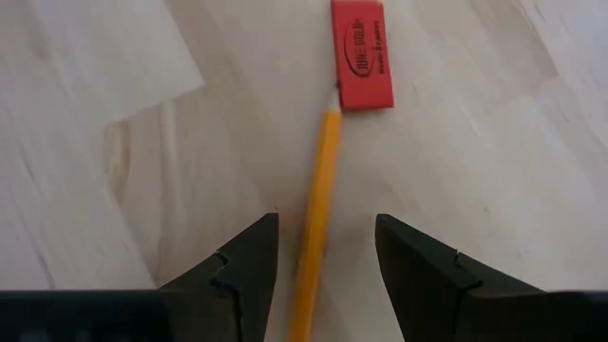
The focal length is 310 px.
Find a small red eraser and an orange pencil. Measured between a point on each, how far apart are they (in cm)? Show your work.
Small red eraser: at (361, 52), depth ≈ 11.5 cm
Orange pencil: at (323, 162), depth ≈ 10.8 cm
Gap across the image ≈ 4.4 cm
Depth gap = 11.5 - 10.8 = 0.7 cm
Distance = sqrt(gap across the image^2 + depth gap^2) = sqrt(4.4^2 + 0.7^2) = 4.5 cm
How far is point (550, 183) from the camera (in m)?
0.12
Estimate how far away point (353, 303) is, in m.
0.10
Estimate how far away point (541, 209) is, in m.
0.11
